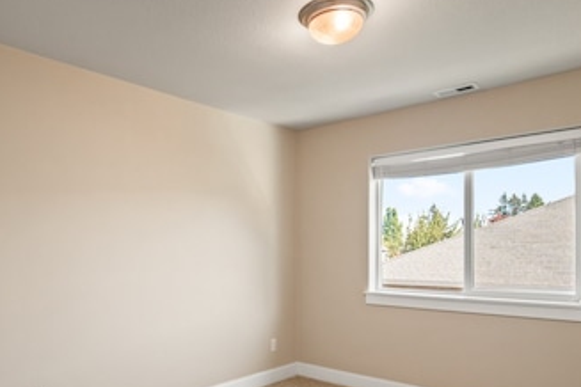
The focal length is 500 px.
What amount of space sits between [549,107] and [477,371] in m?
1.89

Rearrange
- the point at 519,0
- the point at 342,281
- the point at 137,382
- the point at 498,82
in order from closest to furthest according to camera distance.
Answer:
1. the point at 519,0
2. the point at 137,382
3. the point at 498,82
4. the point at 342,281

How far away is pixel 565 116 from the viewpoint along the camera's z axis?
370cm

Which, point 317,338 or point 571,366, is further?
point 317,338

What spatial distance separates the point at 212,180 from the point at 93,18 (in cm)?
174

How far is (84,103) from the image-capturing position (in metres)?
3.14

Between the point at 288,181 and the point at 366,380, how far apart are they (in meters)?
1.93

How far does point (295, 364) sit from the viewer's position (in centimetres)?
470

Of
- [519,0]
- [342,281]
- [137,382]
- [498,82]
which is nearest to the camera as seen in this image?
[519,0]

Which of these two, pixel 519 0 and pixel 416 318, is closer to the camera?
pixel 519 0

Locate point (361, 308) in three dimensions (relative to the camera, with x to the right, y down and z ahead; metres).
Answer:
(0.59, 1.01, 4.41)

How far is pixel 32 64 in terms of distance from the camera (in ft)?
9.45

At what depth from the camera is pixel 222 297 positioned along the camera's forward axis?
402cm

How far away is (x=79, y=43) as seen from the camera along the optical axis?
9.17 feet

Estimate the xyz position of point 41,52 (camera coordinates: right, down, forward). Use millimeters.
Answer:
(-1452, -812, 2877)

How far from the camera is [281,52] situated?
3118 mm

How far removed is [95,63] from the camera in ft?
10.1

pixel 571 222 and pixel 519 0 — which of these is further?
pixel 571 222

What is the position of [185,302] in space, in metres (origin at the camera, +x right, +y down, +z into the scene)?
(-0.80, 0.84, 3.68)

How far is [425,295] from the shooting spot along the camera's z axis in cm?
411

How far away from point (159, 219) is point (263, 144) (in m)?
1.43

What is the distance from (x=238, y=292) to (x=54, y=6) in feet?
8.46

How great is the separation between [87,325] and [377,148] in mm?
2769
